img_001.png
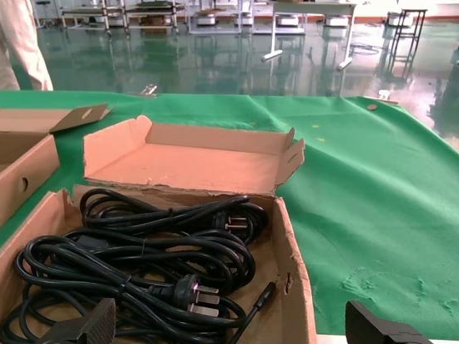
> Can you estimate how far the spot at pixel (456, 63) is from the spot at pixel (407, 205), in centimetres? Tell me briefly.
About 334.3 centimeters.
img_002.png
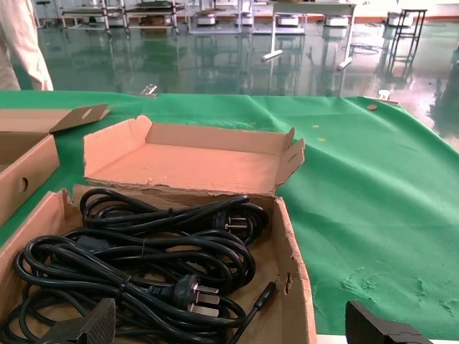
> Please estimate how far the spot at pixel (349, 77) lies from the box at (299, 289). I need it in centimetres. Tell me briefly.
approx 273.1 centimeters
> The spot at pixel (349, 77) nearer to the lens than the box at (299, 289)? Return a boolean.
False
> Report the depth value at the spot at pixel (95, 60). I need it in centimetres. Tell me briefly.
Its depth is about 326.4 centimeters.
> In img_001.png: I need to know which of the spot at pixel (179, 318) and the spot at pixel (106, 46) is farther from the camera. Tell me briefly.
The farther one is the spot at pixel (106, 46).
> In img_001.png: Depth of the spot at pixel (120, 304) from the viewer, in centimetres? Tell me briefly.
Approximately 25.8 centimeters.
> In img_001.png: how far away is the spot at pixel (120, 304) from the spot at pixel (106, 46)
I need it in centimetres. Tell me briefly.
Looks like 396.3 centimeters.
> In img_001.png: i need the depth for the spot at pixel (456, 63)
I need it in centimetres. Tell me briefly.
Looks like 298.9 centimeters.
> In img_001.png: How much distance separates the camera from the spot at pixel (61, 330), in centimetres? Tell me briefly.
Around 11.1 centimeters.
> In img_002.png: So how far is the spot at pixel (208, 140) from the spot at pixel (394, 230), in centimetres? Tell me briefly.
It comes to 28.4 centimeters.
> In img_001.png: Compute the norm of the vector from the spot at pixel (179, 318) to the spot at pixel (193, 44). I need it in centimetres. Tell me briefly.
It's about 373.4 centimeters.
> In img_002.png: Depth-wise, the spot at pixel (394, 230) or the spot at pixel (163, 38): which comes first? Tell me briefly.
It's the spot at pixel (394, 230).
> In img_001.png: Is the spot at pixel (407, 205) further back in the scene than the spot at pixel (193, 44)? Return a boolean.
False
